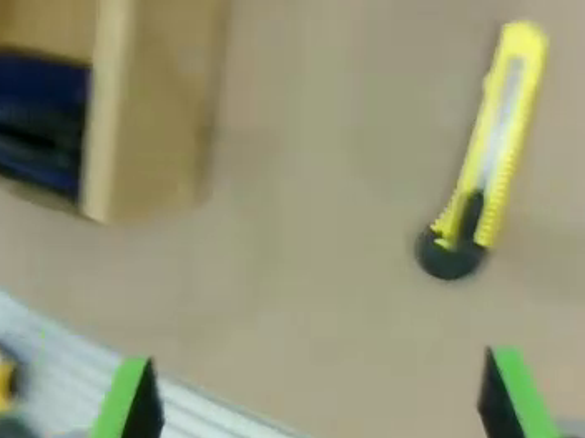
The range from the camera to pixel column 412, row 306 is 35 cm.
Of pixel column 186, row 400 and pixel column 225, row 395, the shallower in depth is pixel column 225, row 395.
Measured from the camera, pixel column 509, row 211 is 31 cm away.
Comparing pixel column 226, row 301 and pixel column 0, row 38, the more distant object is pixel column 0, row 38.
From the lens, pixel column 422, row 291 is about 35 cm away.
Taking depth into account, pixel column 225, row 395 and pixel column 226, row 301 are 8 cm apart.
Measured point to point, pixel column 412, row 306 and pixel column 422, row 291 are 1 cm apart.
